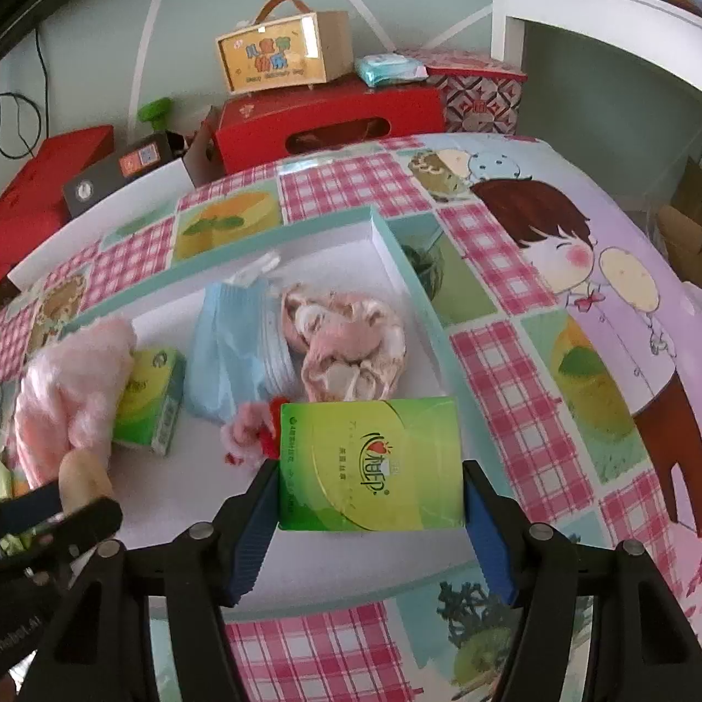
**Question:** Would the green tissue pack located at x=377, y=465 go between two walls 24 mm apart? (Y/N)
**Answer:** N

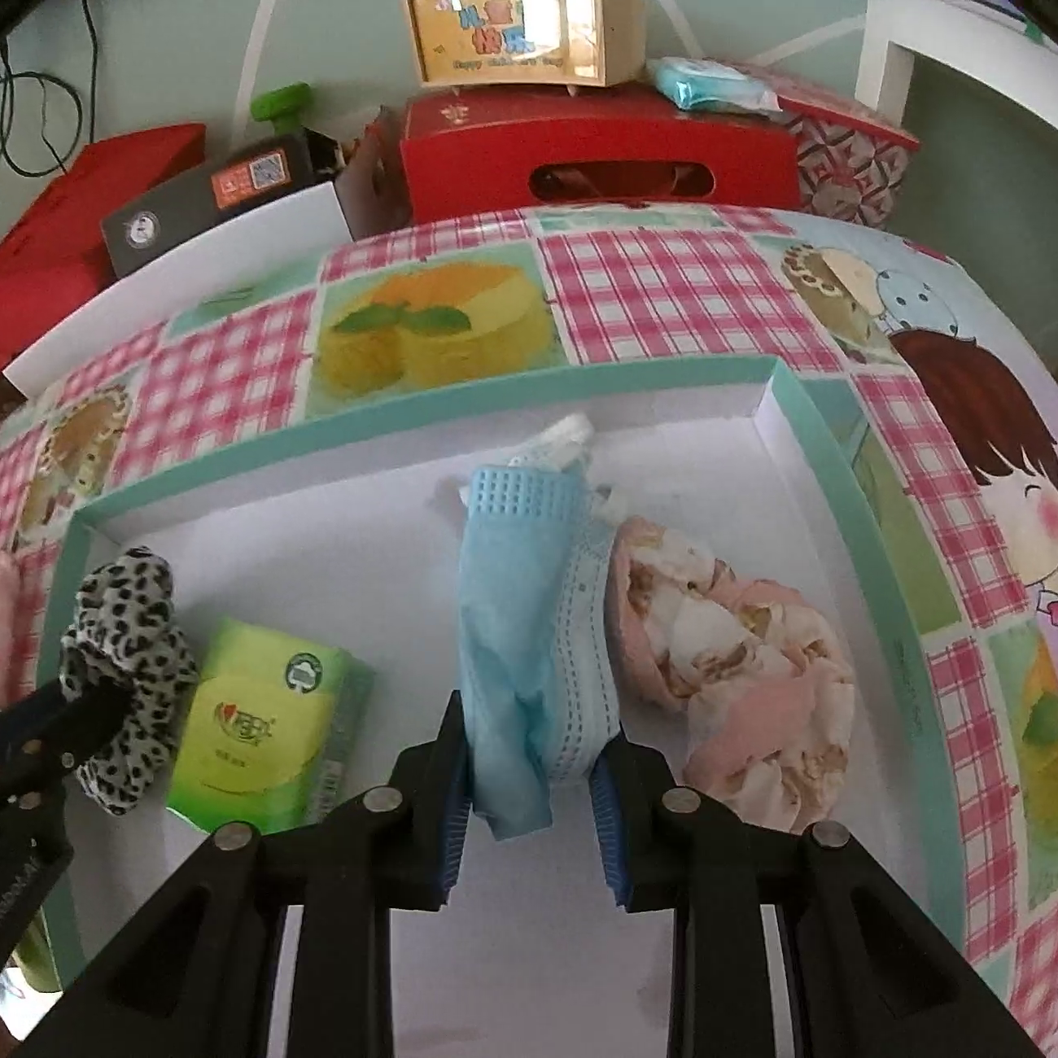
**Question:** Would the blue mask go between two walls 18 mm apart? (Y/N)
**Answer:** N

